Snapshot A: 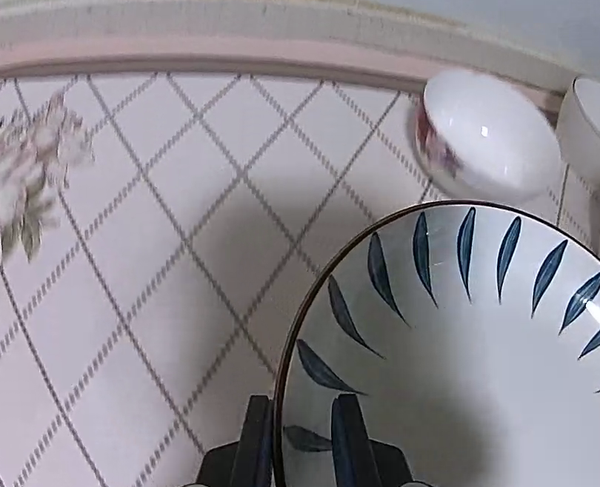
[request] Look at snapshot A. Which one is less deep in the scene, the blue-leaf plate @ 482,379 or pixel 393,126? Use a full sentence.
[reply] Between the blue-leaf plate @ 482,379 and pixel 393,126, the one that comes first in depth is the blue-leaf plate @ 482,379.
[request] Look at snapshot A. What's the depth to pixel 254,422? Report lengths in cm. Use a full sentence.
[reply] The distance from the camera to pixel 254,422 is 9.9 cm.
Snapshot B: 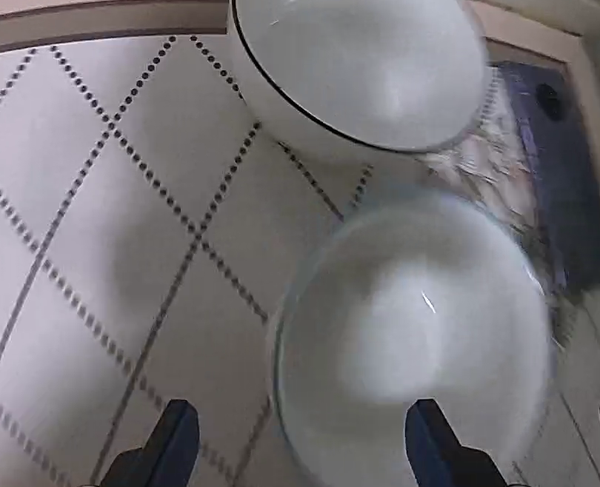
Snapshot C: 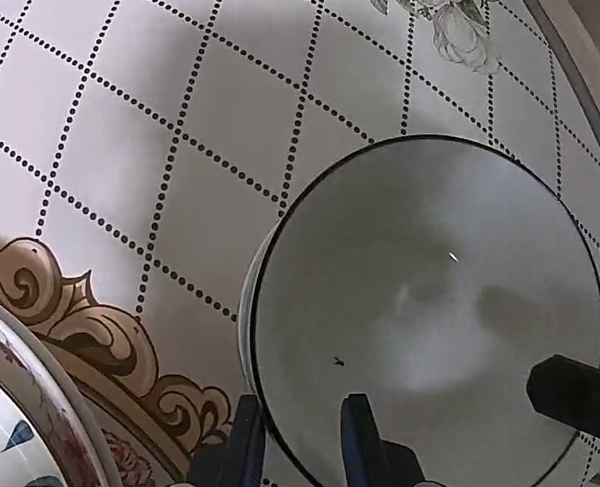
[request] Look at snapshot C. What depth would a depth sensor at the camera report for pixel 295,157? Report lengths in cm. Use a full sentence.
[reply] Pixel 295,157 has a depth from the camera of 23.1 cm.
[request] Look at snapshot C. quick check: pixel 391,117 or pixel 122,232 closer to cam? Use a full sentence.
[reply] Of pixel 122,232 and pixel 391,117, the one nearer the lens is pixel 122,232.
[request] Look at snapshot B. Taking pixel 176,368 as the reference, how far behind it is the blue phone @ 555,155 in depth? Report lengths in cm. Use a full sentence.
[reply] How much farther the blue phone @ 555,155 is than pixel 176,368 from the camera: 9.6 cm.
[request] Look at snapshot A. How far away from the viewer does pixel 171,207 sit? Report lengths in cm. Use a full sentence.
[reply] The distance from the camera to pixel 171,207 is 29.4 cm.
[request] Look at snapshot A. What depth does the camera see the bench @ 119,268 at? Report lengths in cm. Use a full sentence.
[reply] The camera is separated from the bench @ 119,268 by 27.0 cm.
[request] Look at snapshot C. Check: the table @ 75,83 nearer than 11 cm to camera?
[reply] no
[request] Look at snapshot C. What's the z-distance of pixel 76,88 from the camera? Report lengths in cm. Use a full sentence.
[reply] The camera is separated from pixel 76,88 by 21.1 cm.
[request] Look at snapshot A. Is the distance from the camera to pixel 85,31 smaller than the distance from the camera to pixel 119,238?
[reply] no
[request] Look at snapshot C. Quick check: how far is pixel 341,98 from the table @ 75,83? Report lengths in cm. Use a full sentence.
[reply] The actual distance between pixel 341,98 and the table @ 75,83 is close to 14.5 cm.
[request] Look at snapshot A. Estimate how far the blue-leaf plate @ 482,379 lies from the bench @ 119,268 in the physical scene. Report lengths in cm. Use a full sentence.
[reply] A string stretched from the bench @ 119,268 to the blue-leaf plate @ 482,379 would measure 21.7 cm.
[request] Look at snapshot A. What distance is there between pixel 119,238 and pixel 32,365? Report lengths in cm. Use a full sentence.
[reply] Pixel 32,365 lies at a distance from pixel 119,238 of about 9.9 cm.
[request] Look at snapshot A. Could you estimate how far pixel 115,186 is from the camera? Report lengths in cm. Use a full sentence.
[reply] Pixel 115,186 has a depth from the camera of 29.6 cm.
